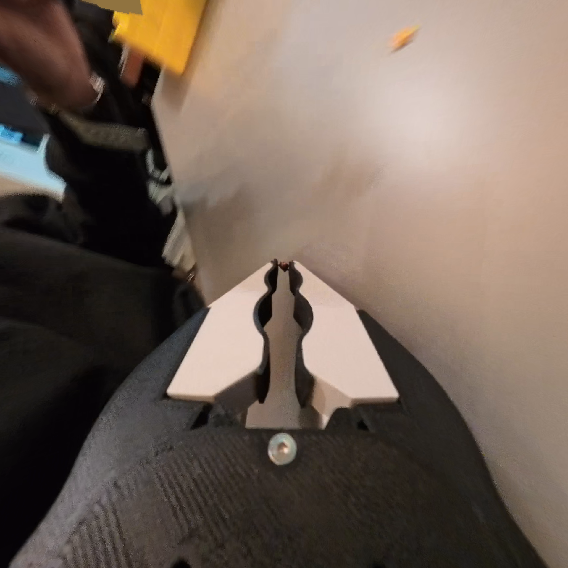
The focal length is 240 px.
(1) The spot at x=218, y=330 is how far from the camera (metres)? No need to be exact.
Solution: 0.08
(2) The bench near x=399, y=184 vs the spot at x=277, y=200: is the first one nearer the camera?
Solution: Yes.
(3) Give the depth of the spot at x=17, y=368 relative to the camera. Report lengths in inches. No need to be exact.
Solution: 7
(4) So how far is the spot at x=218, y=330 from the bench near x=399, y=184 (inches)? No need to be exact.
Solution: 5
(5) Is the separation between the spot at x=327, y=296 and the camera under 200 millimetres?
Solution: Yes.
